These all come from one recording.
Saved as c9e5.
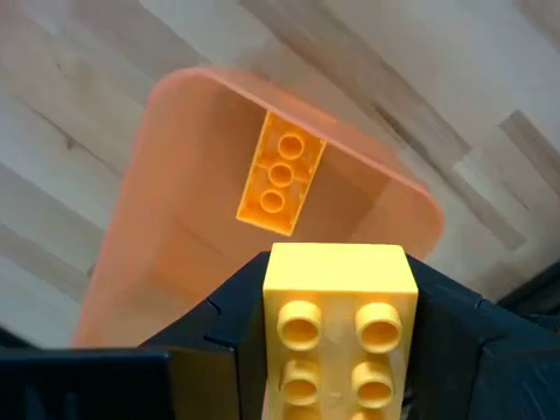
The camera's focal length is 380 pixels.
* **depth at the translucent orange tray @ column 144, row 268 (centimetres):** 27
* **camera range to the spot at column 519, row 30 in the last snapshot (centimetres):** 17
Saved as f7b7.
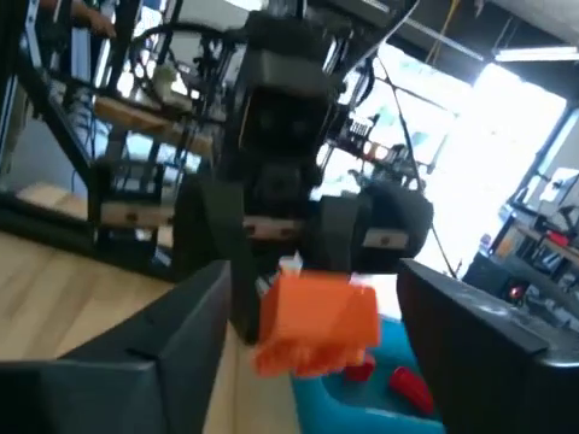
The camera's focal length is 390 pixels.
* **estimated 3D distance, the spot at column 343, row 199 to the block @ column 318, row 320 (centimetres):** 10
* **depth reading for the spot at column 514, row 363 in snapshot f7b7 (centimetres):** 6
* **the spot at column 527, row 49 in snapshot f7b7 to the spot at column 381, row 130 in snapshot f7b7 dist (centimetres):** 162
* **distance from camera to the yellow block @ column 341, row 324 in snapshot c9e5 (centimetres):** 8
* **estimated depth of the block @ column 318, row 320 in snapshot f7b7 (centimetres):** 11
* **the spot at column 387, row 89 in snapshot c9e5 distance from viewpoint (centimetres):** 19
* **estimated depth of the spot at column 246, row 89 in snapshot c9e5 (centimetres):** 19
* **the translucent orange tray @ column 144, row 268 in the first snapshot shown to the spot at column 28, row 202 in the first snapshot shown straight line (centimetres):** 9
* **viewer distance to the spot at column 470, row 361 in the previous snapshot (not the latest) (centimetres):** 6
